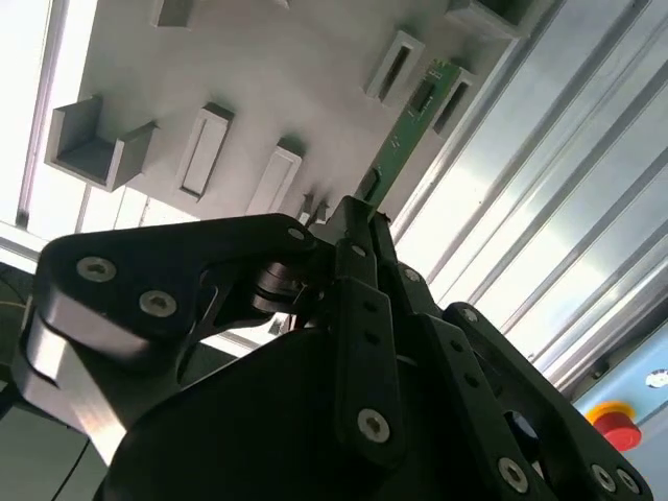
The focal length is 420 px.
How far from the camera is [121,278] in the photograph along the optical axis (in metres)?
0.075

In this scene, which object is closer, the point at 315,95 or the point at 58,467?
the point at 315,95

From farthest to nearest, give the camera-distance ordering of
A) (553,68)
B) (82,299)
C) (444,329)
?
(553,68), (444,329), (82,299)

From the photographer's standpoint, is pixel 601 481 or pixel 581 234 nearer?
pixel 601 481

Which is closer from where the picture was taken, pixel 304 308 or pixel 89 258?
pixel 89 258

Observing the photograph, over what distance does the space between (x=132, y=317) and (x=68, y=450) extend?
5.044 ft

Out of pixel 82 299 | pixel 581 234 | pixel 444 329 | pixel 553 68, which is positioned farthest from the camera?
pixel 581 234

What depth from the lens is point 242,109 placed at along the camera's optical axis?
0.242 m

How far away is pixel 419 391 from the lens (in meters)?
0.088

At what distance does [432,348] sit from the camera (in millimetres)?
93

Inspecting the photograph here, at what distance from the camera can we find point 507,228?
28.3cm

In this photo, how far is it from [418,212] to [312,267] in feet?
0.585

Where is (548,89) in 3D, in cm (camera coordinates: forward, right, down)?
(24.0, 12.7, -9.3)

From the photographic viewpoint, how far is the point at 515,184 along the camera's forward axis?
26.8cm

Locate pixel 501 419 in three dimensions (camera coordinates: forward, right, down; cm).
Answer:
(7.9, 3.3, 3.3)

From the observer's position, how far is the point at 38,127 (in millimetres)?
260

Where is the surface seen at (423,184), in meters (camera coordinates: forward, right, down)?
(0.270, 0.059, -0.041)

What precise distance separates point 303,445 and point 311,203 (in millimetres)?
209

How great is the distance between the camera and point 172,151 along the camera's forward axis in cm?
25.6

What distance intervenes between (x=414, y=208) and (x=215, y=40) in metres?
0.157

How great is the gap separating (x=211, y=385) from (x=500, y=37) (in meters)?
0.208

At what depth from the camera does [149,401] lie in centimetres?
6.8
